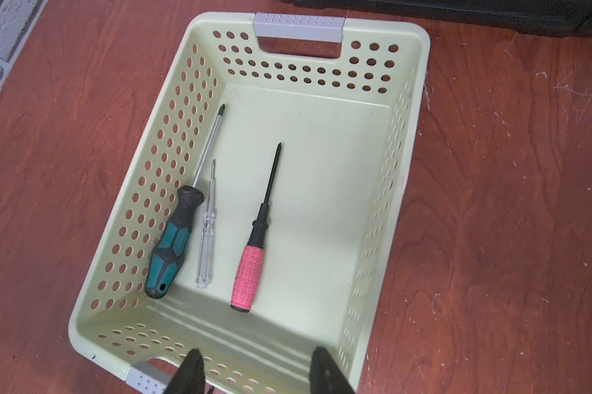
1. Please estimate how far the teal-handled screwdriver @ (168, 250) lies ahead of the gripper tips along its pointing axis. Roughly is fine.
0.16 metres.
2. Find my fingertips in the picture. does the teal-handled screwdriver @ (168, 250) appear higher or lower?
Higher.
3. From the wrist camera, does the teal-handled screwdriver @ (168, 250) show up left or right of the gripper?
Left.
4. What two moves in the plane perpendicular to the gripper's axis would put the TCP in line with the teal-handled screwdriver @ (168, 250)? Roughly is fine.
Left 0.09 metres / down 0.07 metres.
